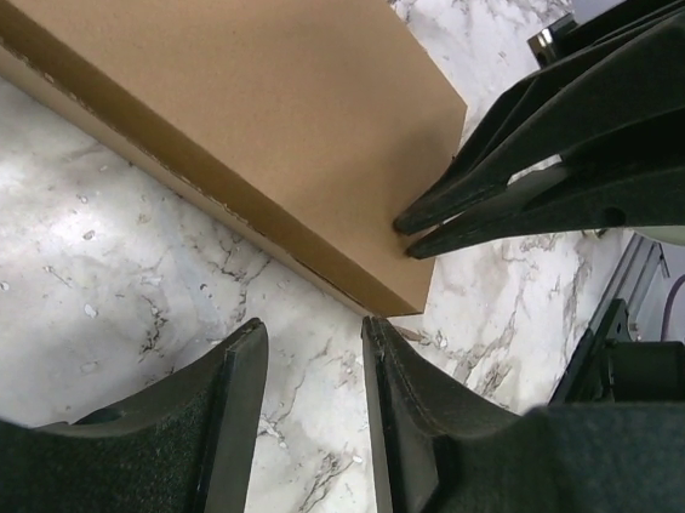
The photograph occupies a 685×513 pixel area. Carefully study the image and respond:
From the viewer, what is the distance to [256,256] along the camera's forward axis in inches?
7.61

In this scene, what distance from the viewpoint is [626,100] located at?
131mm

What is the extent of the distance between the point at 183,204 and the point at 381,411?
0.363 ft

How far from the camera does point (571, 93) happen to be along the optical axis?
0.462 feet

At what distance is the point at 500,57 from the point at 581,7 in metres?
0.283

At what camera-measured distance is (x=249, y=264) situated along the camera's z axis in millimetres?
190

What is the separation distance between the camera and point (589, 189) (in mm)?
153

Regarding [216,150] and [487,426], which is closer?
[487,426]

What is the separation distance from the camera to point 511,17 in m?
0.425

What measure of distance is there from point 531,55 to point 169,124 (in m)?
0.408

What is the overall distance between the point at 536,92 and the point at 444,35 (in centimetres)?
18.0

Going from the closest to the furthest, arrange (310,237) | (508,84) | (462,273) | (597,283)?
1. (310,237)
2. (462,273)
3. (508,84)
4. (597,283)

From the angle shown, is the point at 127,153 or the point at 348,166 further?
the point at 348,166

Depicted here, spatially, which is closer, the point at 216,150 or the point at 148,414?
the point at 148,414

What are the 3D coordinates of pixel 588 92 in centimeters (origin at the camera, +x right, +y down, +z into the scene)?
(7.1, -4.7, 13.7)

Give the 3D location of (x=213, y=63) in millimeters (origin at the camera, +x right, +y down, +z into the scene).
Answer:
(-42, -63, 156)

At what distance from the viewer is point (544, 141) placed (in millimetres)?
153

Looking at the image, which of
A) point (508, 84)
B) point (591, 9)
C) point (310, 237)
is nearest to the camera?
point (310, 237)

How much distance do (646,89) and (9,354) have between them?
0.614 feet

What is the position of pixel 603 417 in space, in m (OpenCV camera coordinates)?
(0.018, 0.011, 0.033)

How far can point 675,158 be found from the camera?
0.445 feet

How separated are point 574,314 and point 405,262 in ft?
0.940

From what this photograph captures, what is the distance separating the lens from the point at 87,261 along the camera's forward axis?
148mm
